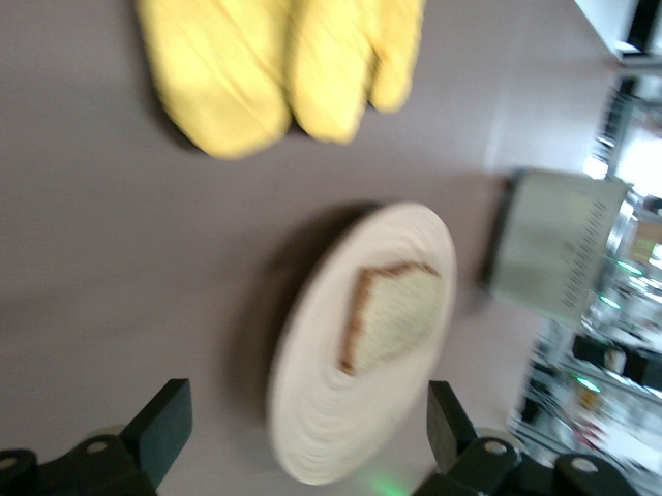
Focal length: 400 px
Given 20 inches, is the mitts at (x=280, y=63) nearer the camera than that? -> yes
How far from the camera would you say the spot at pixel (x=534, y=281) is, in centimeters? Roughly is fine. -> 68 centimeters
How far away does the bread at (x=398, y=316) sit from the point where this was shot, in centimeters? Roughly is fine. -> 46 centimeters
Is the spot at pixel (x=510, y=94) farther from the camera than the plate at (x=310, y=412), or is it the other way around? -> the spot at pixel (x=510, y=94)
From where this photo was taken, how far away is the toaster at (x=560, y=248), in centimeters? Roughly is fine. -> 65 centimeters
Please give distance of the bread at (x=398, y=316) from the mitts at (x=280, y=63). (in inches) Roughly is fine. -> 12 inches
